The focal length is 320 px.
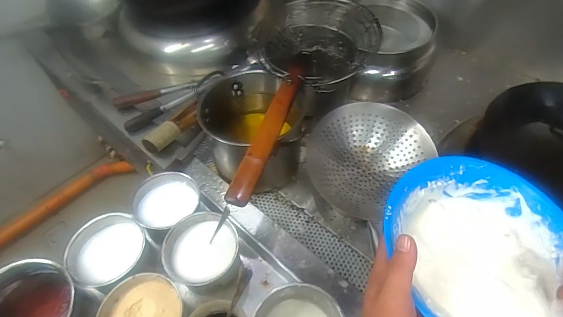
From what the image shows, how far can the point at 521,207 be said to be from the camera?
381 mm

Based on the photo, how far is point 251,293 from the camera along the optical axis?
1.832ft

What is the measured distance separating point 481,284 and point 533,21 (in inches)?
61.68

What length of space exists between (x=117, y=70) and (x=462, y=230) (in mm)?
1245

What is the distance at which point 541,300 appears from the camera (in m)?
0.322

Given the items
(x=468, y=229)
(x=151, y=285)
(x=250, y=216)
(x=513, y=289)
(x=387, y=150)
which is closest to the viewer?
(x=513, y=289)

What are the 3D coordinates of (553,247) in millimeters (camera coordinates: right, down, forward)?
(305, 99, 353)

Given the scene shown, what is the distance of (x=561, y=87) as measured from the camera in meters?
0.683

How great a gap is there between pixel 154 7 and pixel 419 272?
3.759 feet

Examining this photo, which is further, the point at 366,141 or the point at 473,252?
the point at 366,141

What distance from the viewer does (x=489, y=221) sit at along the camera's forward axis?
388 mm

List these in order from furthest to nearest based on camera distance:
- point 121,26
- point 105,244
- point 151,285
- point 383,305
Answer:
1. point 121,26
2. point 105,244
3. point 151,285
4. point 383,305

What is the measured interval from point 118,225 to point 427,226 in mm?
521

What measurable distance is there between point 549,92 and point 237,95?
0.705 meters

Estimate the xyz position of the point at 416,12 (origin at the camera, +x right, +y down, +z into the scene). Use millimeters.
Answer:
(423, -459, 990)

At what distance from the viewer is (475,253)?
361mm

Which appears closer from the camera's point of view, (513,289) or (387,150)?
(513,289)

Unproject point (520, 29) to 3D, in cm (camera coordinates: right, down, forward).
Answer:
(109.1, -59.1, 144.1)

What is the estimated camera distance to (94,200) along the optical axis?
5.562 feet

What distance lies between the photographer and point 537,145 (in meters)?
0.860

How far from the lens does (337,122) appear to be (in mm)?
795

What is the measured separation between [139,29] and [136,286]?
879 mm

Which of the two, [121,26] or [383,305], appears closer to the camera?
[383,305]
